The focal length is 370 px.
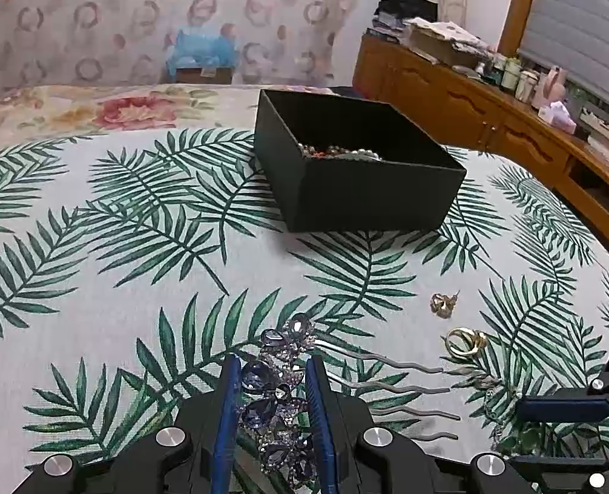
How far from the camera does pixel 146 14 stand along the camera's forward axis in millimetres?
1568

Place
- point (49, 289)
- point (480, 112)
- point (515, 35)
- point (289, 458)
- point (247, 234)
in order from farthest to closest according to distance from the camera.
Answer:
point (515, 35)
point (480, 112)
point (247, 234)
point (49, 289)
point (289, 458)

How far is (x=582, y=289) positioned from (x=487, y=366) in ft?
0.601

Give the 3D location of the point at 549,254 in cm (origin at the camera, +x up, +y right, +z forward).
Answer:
(-0.3, 24.3, 31.0)

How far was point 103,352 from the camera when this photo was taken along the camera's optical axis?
0.149 meters

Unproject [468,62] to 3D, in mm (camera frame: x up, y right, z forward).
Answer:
(930, 829, 1575)

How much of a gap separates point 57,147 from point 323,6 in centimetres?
209.2

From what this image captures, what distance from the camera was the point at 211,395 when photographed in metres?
0.093

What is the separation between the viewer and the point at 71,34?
144.0cm

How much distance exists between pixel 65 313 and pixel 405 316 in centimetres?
18.6

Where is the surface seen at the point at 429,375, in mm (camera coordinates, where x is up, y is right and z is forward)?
(-65, 66, 178)

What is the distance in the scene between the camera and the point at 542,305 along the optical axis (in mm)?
246

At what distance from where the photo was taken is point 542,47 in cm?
145.8

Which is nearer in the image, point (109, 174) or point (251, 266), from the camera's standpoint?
point (251, 266)

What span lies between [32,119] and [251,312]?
3.714 feet

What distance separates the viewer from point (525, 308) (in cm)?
23.8

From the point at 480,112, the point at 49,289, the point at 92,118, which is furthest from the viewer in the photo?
the point at 480,112

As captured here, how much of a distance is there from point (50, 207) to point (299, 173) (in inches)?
6.89

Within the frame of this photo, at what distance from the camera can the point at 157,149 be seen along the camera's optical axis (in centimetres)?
29.8

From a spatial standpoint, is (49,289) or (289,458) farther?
(49,289)

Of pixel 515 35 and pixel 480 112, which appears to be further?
pixel 515 35

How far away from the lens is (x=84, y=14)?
55.42 inches

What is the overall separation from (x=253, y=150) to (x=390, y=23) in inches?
83.81
